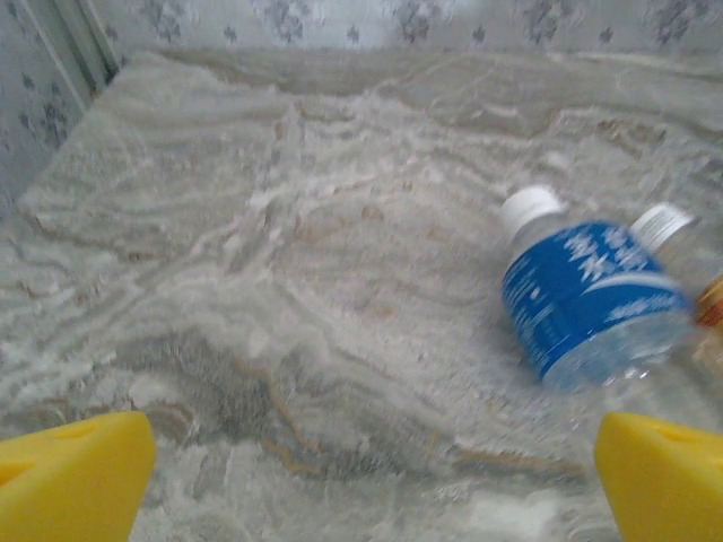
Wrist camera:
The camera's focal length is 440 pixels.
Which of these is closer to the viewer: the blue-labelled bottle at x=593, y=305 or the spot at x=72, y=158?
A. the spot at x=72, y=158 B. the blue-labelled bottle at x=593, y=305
B
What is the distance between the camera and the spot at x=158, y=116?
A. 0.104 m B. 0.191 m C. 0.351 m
C
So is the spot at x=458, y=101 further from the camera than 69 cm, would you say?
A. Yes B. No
B
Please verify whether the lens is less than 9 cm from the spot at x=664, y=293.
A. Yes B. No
B
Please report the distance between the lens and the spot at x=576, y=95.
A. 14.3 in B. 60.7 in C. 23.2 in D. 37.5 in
A
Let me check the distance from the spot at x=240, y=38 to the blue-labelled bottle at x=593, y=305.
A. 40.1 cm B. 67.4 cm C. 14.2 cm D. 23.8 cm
A
